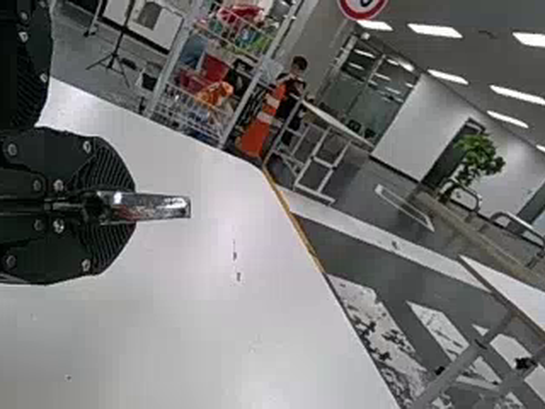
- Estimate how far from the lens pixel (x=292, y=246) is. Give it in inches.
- About 20.9 inches.
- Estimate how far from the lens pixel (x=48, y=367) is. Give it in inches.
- About 7.9 inches.
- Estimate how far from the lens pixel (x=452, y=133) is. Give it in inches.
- About 249.5 inches.
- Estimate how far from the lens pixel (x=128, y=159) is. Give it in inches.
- About 19.7 inches.
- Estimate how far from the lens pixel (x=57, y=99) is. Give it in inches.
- About 21.6 inches.
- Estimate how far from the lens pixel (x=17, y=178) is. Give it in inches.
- About 5.2 inches.
